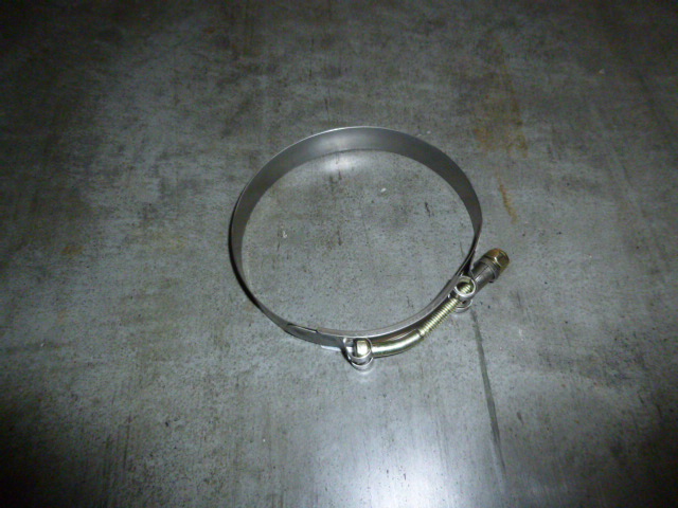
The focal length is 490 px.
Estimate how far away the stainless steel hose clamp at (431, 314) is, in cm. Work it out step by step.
Endpoints: (261, 312), (462, 169)
True size ≈ 12.8 cm
Size in pixels = √((462 - 261)² + (312 - 169)²) = 247 px
Distance = focal length · true size / size in pixels = 490 · 12.8 / 247 = 25.4 cm
